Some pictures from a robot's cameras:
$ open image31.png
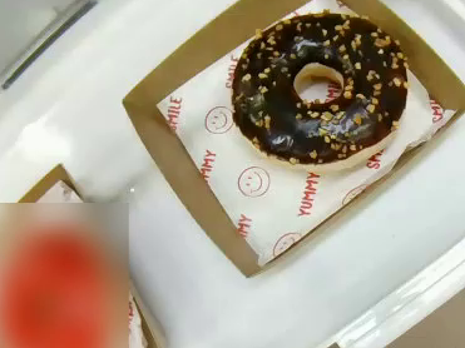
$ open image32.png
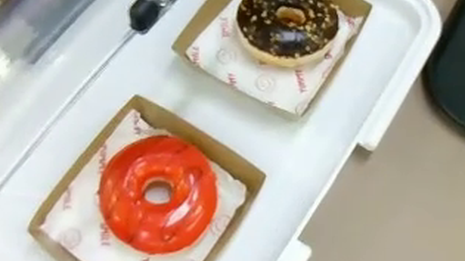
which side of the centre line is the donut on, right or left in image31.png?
right

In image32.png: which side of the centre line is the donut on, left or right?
left

